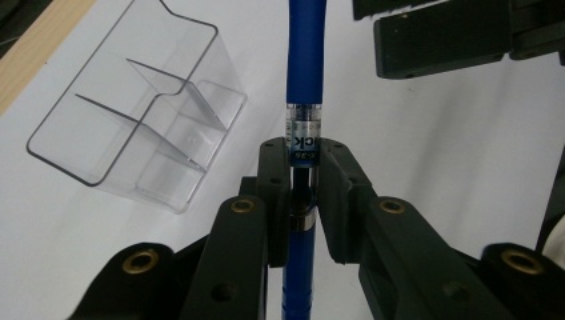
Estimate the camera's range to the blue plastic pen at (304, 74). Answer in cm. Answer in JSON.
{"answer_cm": 9.9}

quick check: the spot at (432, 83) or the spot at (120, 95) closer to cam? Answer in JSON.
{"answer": "spot at (120, 95)"}

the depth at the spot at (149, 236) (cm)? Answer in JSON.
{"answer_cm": 24.6}

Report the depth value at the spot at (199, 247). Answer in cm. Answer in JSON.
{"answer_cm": 7.2}

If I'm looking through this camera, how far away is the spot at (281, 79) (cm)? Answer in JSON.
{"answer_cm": 27.9}

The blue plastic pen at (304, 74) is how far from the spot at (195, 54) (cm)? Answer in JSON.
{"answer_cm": 16.2}

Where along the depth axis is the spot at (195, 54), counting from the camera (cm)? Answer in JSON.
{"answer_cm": 23.0}

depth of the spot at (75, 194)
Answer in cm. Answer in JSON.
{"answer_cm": 27.0}

